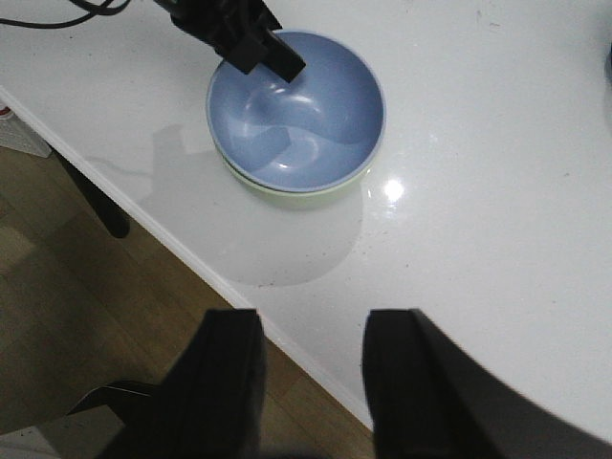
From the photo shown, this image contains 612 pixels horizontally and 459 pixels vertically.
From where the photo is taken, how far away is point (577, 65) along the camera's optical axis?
1.549 ft

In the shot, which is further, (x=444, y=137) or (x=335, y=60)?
(x=444, y=137)

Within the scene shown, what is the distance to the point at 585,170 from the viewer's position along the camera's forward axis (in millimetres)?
411

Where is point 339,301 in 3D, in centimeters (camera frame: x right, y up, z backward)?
(2.8, -6.3, -35.7)

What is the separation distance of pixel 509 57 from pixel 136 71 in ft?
1.23

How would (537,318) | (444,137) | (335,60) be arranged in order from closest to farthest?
1. (537,318)
2. (335,60)
3. (444,137)

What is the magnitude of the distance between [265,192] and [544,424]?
0.931 ft

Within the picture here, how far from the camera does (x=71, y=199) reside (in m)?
1.32

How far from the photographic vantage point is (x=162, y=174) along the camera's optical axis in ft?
1.36

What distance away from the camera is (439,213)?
1.287ft

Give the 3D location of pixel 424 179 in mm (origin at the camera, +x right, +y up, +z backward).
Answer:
(105, 34, -408)

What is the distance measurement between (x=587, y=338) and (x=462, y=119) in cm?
21.1

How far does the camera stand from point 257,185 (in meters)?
0.34

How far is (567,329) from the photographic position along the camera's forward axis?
1.132 feet

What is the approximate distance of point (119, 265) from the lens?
1.23 m

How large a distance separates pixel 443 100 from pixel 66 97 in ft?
1.19

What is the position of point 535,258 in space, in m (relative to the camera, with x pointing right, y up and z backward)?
(0.182, -0.032, -0.372)

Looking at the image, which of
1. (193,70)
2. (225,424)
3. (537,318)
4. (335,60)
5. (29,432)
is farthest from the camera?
(29,432)

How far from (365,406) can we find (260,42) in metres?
0.26

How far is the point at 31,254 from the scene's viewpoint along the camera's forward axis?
1.25m

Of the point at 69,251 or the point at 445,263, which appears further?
the point at 69,251

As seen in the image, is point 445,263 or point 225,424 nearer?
point 225,424

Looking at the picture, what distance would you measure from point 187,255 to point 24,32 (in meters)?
0.33
